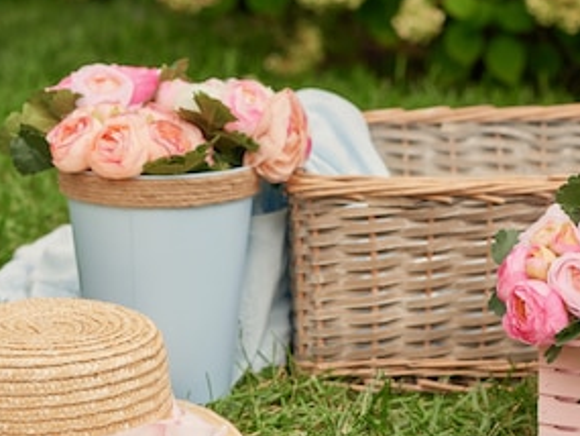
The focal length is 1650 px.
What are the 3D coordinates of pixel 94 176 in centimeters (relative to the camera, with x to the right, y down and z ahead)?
(-29, -6, 250)

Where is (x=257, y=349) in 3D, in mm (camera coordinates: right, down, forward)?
(-53, 213, 2701)

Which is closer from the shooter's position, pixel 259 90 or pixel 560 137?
pixel 259 90

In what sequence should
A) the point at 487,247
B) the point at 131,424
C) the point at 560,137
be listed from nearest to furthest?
the point at 131,424
the point at 487,247
the point at 560,137

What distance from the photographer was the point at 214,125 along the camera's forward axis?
8.39 feet

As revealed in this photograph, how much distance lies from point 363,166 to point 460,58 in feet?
5.39

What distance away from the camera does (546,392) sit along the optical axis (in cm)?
230

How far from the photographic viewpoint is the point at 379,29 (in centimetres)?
469

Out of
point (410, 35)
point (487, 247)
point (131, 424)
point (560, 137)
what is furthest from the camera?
point (410, 35)

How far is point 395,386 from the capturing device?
264 centimetres

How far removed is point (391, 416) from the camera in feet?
8.24

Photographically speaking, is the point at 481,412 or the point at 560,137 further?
the point at 560,137

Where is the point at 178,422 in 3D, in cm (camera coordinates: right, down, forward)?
(-15, 28, 225)

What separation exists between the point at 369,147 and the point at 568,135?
415 mm

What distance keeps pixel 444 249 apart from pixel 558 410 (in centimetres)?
40

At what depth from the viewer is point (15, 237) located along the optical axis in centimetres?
339

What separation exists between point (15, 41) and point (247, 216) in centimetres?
305

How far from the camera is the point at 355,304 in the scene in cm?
263

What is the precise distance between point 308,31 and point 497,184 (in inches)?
94.2

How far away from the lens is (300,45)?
490 cm

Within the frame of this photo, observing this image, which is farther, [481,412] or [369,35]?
[369,35]

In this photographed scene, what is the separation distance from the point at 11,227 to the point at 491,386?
123cm

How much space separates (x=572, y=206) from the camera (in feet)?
7.51
